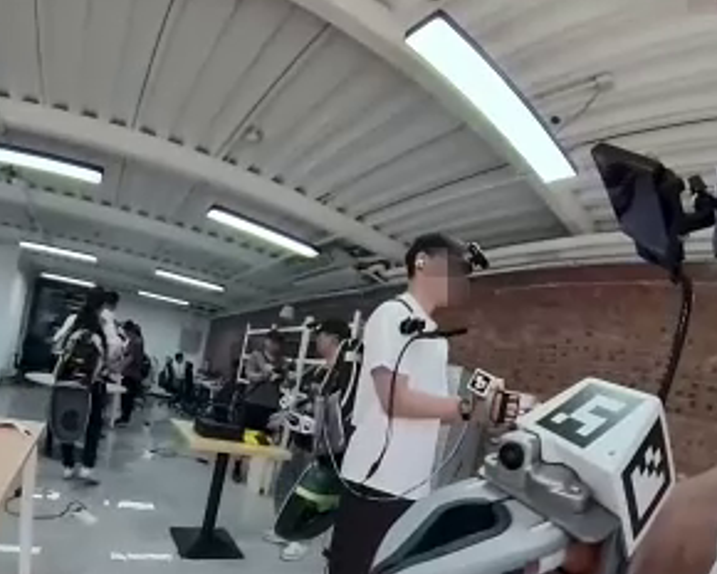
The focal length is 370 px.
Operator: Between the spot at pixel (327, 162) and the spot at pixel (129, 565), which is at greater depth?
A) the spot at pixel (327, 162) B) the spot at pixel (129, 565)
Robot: A
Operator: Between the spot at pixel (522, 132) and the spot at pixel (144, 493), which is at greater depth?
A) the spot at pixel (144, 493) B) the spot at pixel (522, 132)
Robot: A
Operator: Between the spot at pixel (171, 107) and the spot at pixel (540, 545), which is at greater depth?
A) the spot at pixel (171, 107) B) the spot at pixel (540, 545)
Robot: A
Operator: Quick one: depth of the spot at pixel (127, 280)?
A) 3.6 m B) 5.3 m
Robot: B
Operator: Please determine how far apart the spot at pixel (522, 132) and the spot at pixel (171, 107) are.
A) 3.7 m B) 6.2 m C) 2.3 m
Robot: C
